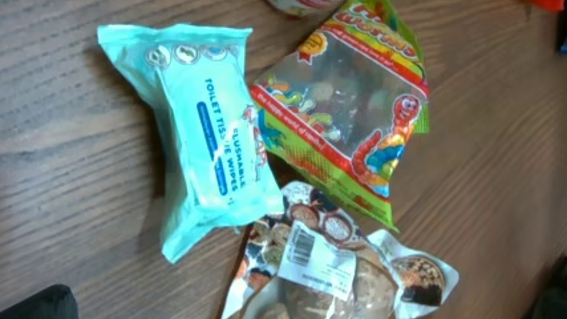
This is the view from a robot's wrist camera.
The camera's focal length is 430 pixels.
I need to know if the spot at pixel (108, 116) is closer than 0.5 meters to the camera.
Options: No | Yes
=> Yes
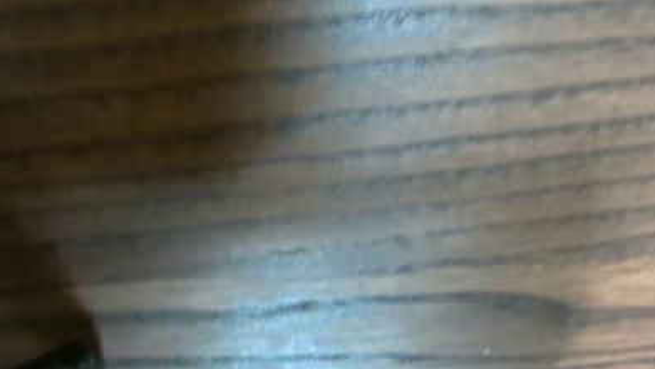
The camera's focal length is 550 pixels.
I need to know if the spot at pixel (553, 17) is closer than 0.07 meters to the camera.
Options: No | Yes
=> No
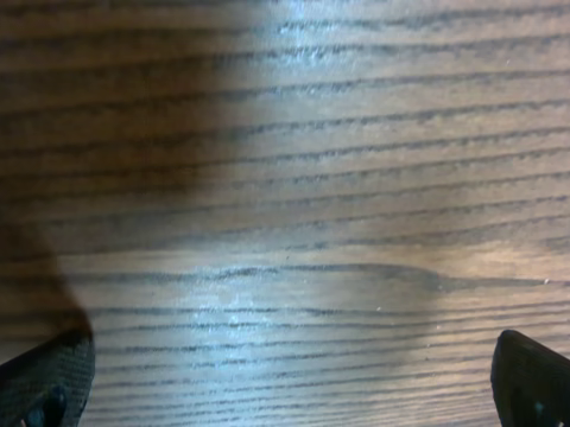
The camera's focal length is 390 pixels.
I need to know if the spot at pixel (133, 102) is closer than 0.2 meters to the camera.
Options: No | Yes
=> Yes
